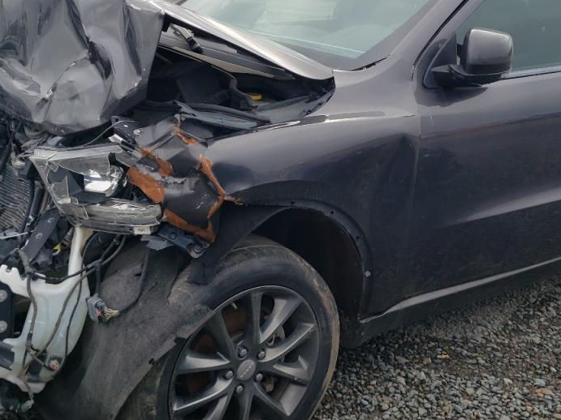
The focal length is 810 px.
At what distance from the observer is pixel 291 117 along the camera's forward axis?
2749 millimetres

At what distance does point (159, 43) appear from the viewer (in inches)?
110

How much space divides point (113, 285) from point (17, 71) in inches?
32.7

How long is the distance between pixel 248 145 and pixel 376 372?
1.36 m

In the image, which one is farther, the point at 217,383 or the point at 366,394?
the point at 366,394

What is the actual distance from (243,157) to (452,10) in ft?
3.76

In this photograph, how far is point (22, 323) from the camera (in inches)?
101

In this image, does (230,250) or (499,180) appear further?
(499,180)

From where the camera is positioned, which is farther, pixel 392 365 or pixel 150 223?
pixel 392 365

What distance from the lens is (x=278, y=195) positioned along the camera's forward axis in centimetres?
262

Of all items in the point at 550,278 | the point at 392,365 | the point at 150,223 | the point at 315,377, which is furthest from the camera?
the point at 550,278

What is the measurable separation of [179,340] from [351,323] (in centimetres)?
83

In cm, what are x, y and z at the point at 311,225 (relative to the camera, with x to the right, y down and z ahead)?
(11, 5, 294)

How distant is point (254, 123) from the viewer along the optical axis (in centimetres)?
266

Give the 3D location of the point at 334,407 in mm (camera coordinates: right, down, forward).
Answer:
(211, 772, 3205)

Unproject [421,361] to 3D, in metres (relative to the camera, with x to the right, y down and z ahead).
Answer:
(0.62, 0.66, 3.55)

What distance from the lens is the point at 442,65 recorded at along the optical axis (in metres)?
3.04

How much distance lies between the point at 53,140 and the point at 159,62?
0.49 m

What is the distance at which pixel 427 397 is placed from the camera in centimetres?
327

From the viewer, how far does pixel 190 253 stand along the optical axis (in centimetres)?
249

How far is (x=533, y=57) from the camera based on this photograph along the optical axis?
11.1 feet

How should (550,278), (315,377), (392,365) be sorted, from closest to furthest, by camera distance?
(315,377), (392,365), (550,278)

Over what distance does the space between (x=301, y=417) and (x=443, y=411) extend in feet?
2.02
